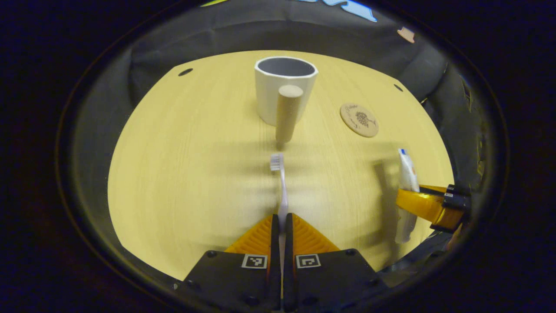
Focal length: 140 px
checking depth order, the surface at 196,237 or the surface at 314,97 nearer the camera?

The nearer to the camera, of the surface at 196,237 and the surface at 314,97, is the surface at 196,237.

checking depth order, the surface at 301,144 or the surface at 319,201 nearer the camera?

The nearer to the camera, of the surface at 301,144 and the surface at 319,201, is the surface at 319,201.

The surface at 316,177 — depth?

Along the camera's viewing axis, the surface at 316,177 is 0.182 m out.

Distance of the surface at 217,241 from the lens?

The photo places the surface at 217,241 at a depth of 0.138 m.

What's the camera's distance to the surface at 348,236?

The z-distance from the camera to the surface at 348,236 is 0.147 m.

